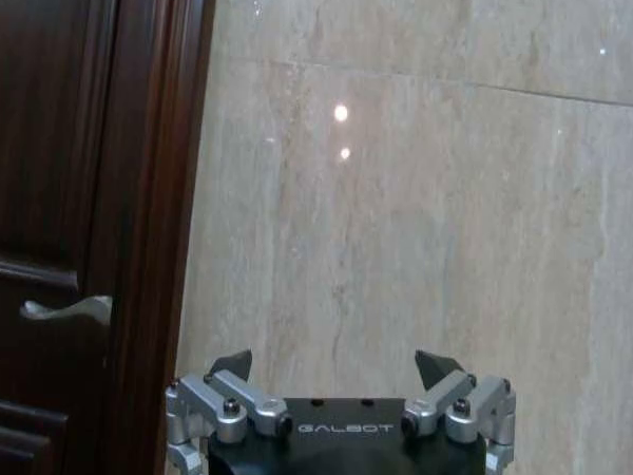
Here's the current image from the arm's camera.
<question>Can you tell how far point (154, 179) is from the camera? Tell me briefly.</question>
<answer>32.0 cm from the camera.</answer>
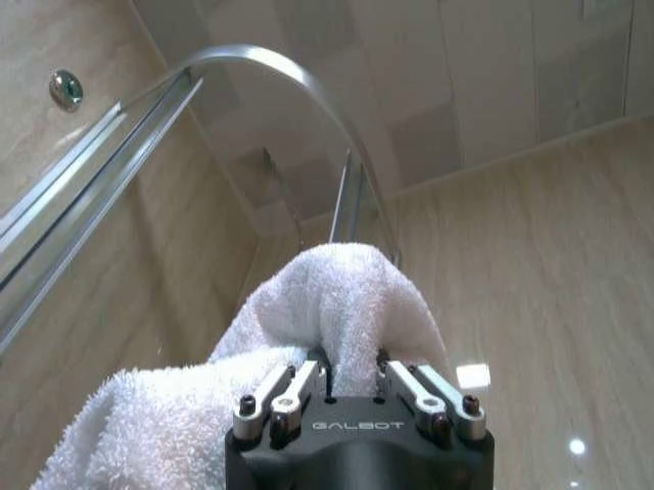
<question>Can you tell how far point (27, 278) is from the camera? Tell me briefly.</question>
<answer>64.1 cm from the camera.</answer>
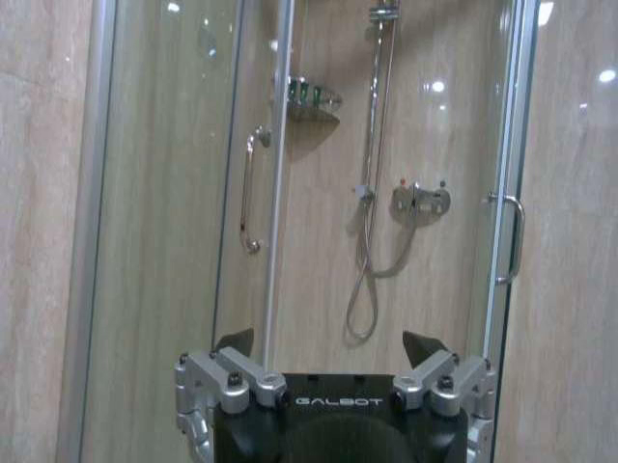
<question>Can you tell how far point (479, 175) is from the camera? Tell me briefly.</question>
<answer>109.1 cm from the camera.</answer>
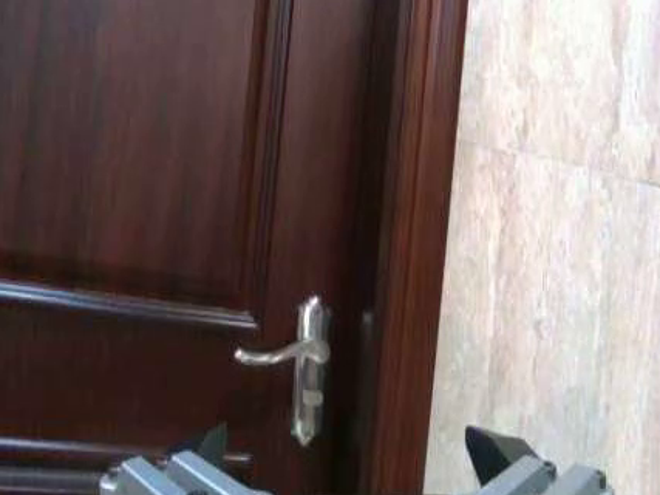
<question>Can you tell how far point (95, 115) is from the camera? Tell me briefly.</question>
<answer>59.0 cm from the camera.</answer>
